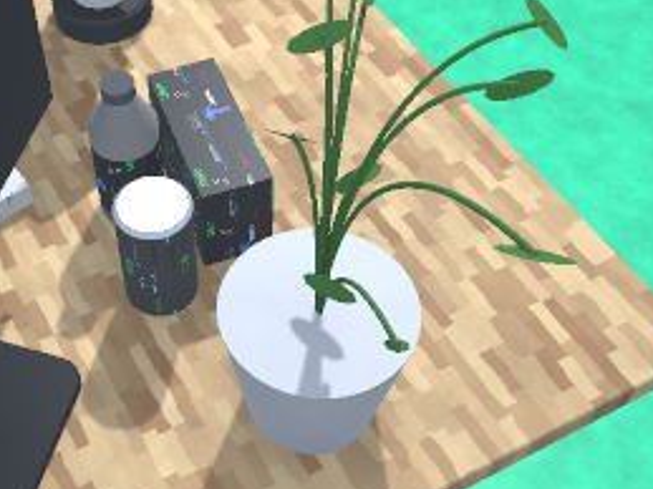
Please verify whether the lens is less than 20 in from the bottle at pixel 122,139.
Nope.

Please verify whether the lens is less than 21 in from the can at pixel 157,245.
Nope.

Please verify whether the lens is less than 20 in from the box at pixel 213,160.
Nope.

